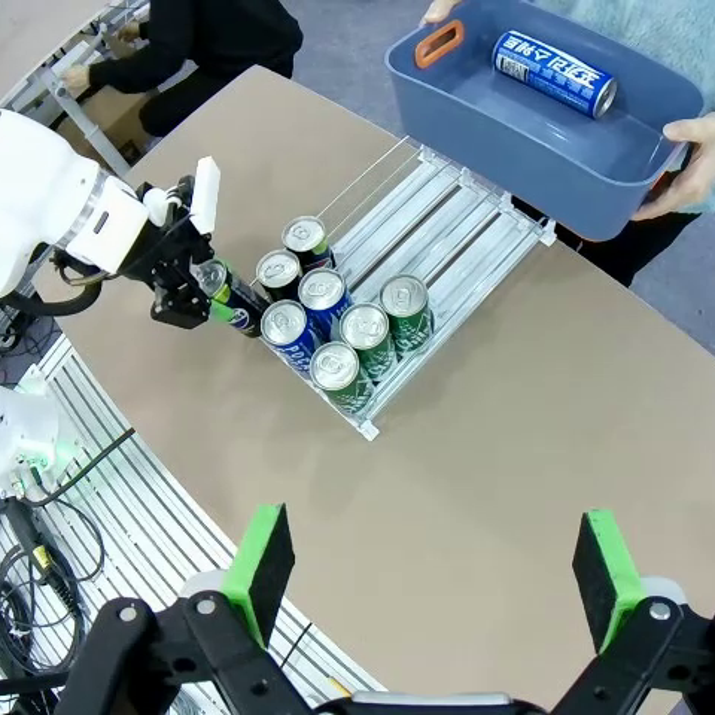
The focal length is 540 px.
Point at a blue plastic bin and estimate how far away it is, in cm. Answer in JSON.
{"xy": [583, 170], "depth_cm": 42.3}
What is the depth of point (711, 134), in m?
0.421
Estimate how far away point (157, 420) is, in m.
0.685
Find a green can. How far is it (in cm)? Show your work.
Position in the image: (338, 373)
Edges: (325, 392), (358, 362)
Span in pixels = sqrt((358 - 325)**2 + (392 - 362)**2) = 45 px
Real span ~ 4.6 cm
Depth = focal length * real span / span in pixels = 540 * 4.6 / 45 = 55.2 cm
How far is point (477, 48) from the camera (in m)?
0.549
